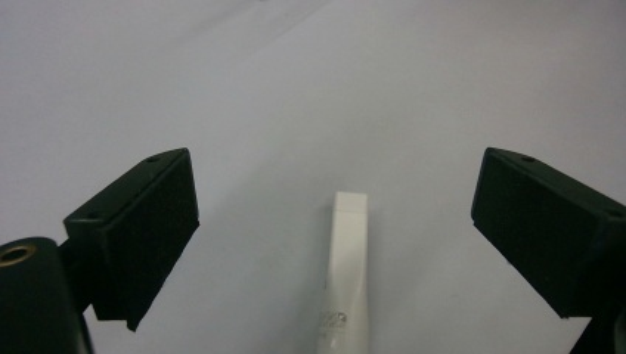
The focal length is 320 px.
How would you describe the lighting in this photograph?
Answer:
The lighting is rather dim and diffuse, with only soft shadows.
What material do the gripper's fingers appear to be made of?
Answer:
Dark, rigid plastic
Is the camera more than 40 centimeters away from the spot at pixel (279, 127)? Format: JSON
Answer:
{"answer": false}
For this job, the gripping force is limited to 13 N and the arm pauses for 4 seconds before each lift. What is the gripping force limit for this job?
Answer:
13 N
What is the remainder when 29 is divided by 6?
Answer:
The remainder when 29 is divided by 6 is 5.
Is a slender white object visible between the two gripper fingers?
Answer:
Yes, a slender white object is visible between the two gripper fingers.
